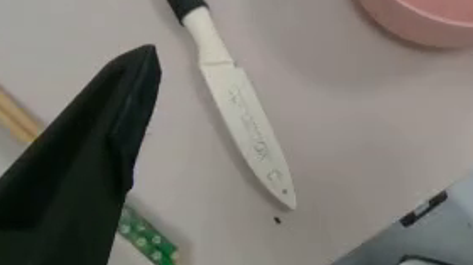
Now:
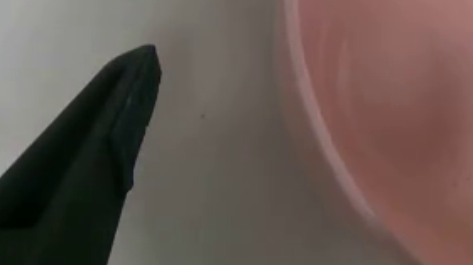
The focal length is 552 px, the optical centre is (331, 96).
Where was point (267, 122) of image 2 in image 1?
[352, 14]
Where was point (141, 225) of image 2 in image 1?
[304, 52]
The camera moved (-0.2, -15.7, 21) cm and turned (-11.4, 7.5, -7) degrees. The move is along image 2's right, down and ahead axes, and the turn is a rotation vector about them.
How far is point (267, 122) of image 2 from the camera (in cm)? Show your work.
Same point in image 1: (352, 14)
Lens distortion: small
Without the rotation = (352, 14) rotated by (11.4, -7.5, 7) degrees = (296, -105)
Shift in y = -105 − 122 = -227 px
Pixels from centre = -105 − 96 = -201 px
Depth = (focal length × move down − pixels from centre × move ahead) / shift = (552 × (-15.7) − (-201) × 21) / (-227) = (-8666.4 − (-4221)) / (-227) = -4445.4 / (-227) = 19.6 cm
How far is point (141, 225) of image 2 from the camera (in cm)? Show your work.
Same point in image 1: (304, 52)
Lens distortion: small
Without the rotation = (304, 52) rotated by (11.4, -7.5, 7) degrees = (241, -71)
Shift in y = -71 − 225 = -296 px
Pixels from centre = -71 − 96 = -167 px
Depth = (focal length × move down − pixels from centre × move ahead) / shift = (552 × (-15.7) − (-167) × 21) / (-296) = (-8666.4 − (-3507)) / (-296) = -5159.4 / (-296) = 17.4 cm
